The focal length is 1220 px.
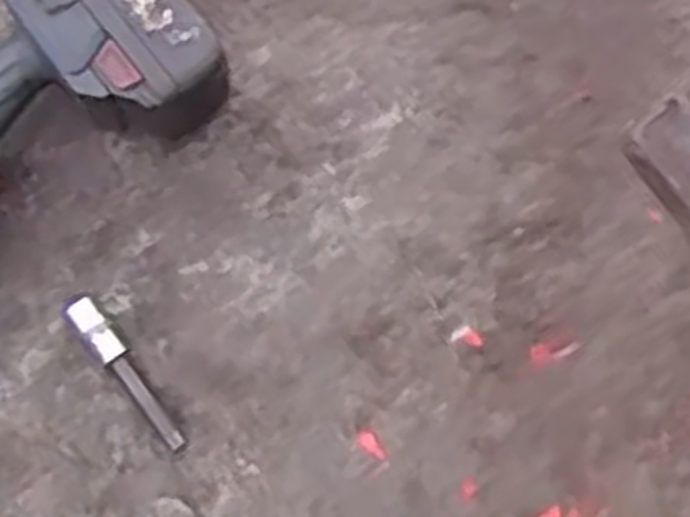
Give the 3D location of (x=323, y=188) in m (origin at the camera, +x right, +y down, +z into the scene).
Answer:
(-0.013, -0.043, 0.740)

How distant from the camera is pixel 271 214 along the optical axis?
0.735 meters

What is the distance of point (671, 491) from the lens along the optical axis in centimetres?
70.2

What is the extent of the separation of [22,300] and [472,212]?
271mm

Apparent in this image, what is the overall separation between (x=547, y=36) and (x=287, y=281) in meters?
0.229

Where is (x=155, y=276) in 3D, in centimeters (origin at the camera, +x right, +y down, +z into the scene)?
(-11.1, 1.0, 72.0)

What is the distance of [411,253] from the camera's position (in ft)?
2.391

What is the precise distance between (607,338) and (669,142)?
0.983 feet

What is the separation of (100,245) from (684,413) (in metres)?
0.354

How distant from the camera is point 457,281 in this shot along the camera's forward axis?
0.726 m

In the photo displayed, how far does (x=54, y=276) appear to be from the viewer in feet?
2.356

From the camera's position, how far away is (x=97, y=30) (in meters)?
0.686

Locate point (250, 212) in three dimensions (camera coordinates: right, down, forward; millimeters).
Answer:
(-57, -28, 735)

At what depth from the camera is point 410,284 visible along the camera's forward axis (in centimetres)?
72.4

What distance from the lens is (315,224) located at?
2.404 feet

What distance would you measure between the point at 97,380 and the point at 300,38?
246mm

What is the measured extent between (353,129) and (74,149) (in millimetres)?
175

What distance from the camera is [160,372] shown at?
70.5 cm
